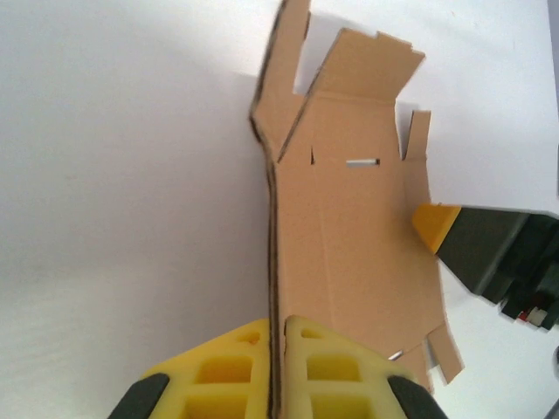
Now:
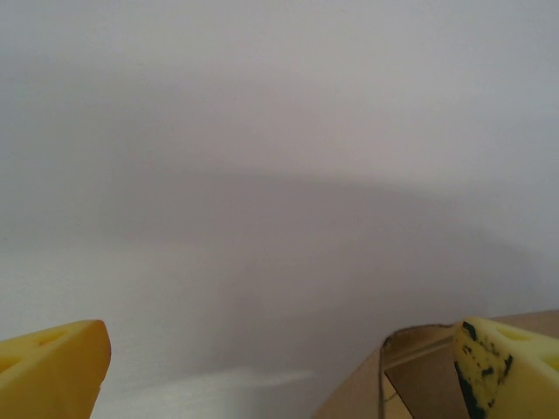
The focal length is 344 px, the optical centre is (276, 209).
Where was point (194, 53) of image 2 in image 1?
out of view
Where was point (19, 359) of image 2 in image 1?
on the gripper
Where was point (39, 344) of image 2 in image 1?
on the gripper
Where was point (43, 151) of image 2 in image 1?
out of view
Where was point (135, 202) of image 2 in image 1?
out of view
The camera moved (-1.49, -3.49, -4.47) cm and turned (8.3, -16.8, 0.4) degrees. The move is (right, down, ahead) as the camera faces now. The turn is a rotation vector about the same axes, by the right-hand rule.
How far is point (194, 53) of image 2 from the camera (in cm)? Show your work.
In image 1: out of view, so can't triangulate
Estimated depth ≈ 21.6 cm
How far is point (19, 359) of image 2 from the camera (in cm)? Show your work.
In image 1: it moves with the camera, so can't triangulate
Estimated depth ≈ 7.0 cm
